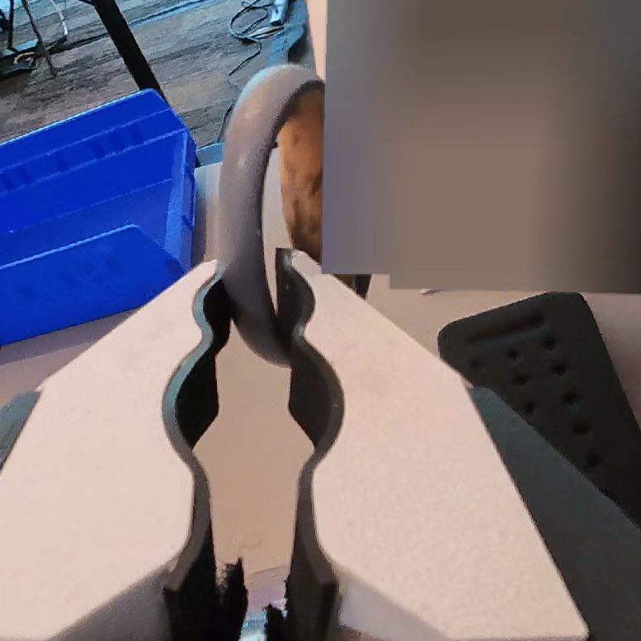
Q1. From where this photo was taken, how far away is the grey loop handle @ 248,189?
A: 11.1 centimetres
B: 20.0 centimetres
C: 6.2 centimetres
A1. A

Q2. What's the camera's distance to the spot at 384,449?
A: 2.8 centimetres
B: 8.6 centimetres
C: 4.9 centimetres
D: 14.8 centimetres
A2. B

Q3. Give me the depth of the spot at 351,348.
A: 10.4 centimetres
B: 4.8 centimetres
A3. A

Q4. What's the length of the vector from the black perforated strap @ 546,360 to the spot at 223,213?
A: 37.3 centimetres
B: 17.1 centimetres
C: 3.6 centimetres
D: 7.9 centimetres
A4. A

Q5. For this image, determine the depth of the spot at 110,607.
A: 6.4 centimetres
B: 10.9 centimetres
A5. A

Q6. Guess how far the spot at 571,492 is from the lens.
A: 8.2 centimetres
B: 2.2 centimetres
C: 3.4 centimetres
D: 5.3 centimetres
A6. A

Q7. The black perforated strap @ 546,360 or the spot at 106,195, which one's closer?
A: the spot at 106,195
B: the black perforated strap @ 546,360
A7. B

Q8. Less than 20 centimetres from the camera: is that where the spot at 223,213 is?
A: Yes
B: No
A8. A

